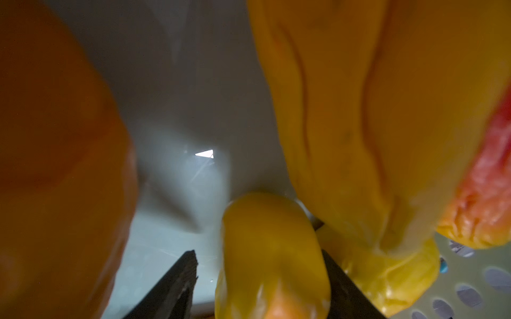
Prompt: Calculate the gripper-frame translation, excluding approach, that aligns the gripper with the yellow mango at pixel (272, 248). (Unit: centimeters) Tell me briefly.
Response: Approximately 0.7 cm right and 2.7 cm up.

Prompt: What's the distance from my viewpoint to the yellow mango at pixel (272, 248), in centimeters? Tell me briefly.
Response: About 7.0 cm.

